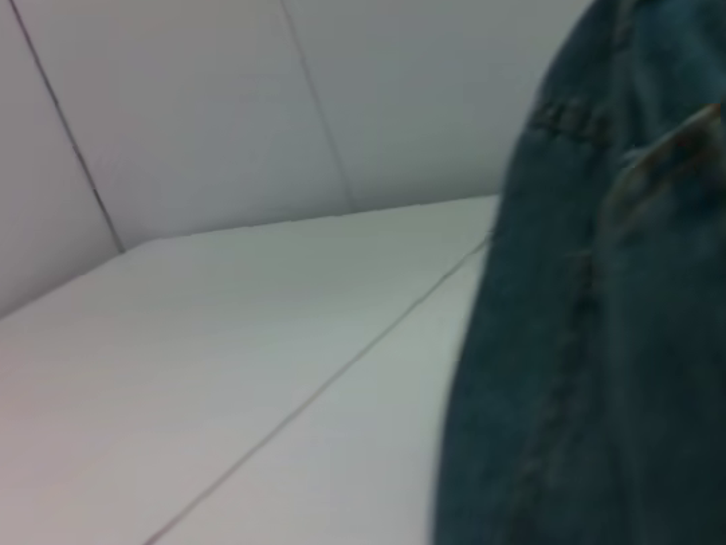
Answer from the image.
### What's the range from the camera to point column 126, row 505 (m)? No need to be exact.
about 0.44 metres

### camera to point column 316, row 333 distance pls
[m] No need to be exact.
about 0.58 metres

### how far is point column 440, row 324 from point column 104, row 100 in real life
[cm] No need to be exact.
about 62 centimetres

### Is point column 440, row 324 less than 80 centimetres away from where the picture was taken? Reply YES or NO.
YES

